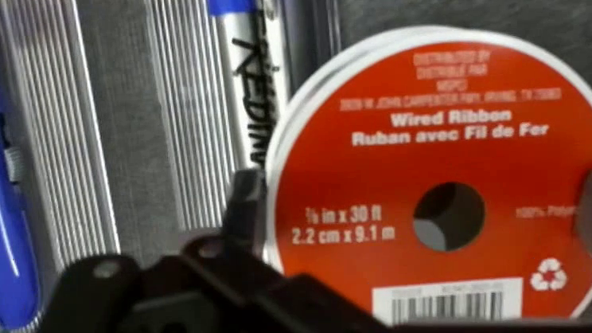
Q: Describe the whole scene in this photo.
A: A red and white spool labeled as wired ribbon sits on the right, over a dark grey surface. To its left are a white marker with a blue end and black handwriting, clear ridged plastic strips, and part of a blue object at the edge. Dark gripper parts reach in from the bottom of the view.
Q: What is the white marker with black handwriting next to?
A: It is next to the red spool of wired ribbon.
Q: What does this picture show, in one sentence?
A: It shows a close-up of a red ribbon spool beside a white marker and some ridged clear plastic, with a dark gripper at the bottom.
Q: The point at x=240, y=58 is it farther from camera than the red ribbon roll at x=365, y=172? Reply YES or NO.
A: YES
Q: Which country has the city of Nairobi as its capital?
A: Kenya
